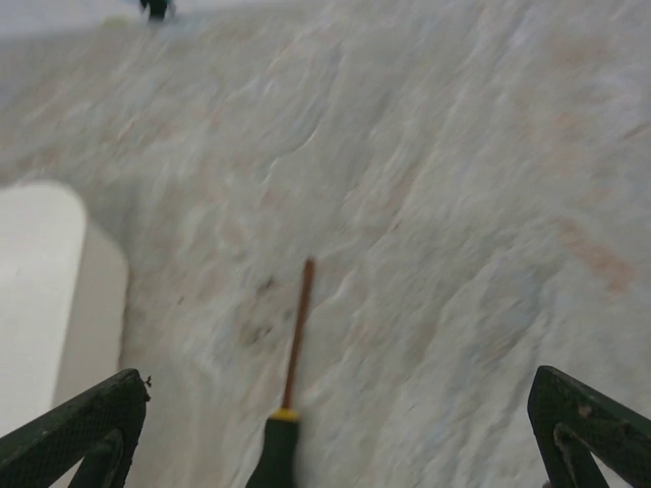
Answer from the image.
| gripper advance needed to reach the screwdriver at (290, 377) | 103 millimeters. |
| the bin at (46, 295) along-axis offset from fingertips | 165 millimeters. |
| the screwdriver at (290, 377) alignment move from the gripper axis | 26 millimeters left, 97 millimeters down. |
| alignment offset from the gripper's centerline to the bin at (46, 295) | 207 millimeters left, 83 millimeters down. |
